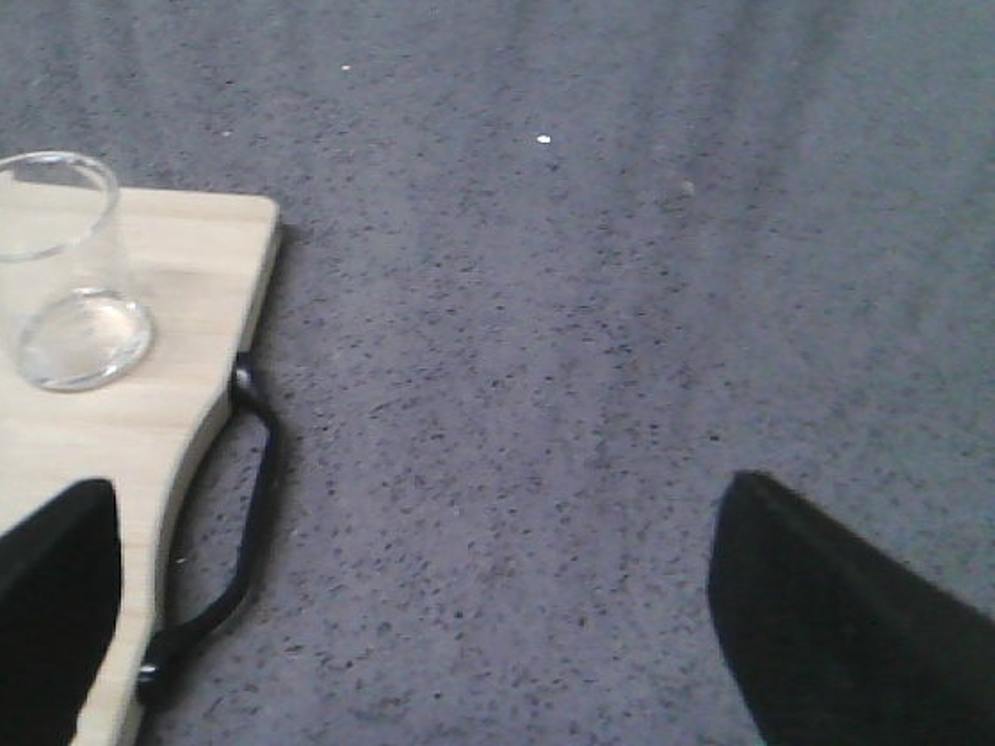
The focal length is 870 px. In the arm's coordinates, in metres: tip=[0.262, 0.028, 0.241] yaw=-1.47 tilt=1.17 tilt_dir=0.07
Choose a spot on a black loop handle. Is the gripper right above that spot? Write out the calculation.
Black loop handle: pixel (230, 515)
Where the gripper would land: below the image
Offset right in the image ≈ -0.055 m
Offset up in the image ≈ 0.088 m
Image right, in the arm's axes = (cos(yaw), sin(yaw)) = (cos(-1.47), sin(-1.47)) = (0.101, -0.995)
Image up, in the arm's axes = (-sin(yaw), cos(yaw)) = (0.995, 0.101)
Move = offset right × image right + offset up × image up = -0.055 × (0.101, -0.995) + 0.088 × (0.995, 0.101) = (0.082, 0.064) m
New position = tip + move = (0.262, 0.028) + (0.082, 0.064) = (0.344, 0.092) m
Length of the move = √(0.082² + 0.064²) = 0.104 m
Lined up (within 0.02 m)? 0.104 ≥ 0.02, so no
